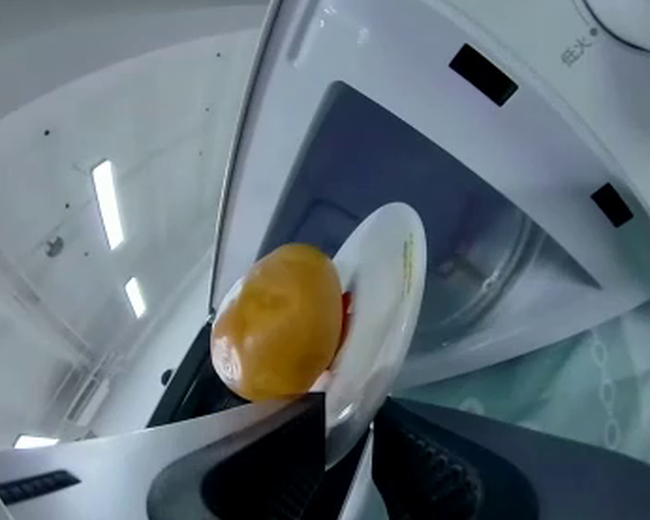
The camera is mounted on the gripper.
**Compare pixel column 309, row 8 with pixel column 158, row 100: which one is closer to the camera?
A: pixel column 309, row 8
B: pixel column 158, row 100**
A

**Identify whichever of pixel column 517, row 383 and pixel column 324, row 124 lies farther from the camera.
A: pixel column 324, row 124
B: pixel column 517, row 383**
B

**Kindly provide the distance between pixel column 324, row 124 and pixel column 517, row 383.
A: 107 mm
B: 231 mm
C: 501 mm
D: 1084 mm**
B

